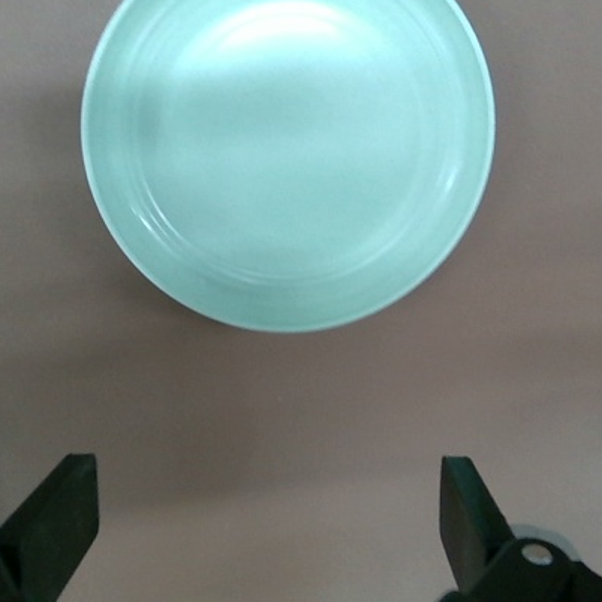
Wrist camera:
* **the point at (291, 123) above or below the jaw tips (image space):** above
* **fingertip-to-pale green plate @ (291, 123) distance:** 181 mm
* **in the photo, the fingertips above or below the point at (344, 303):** below
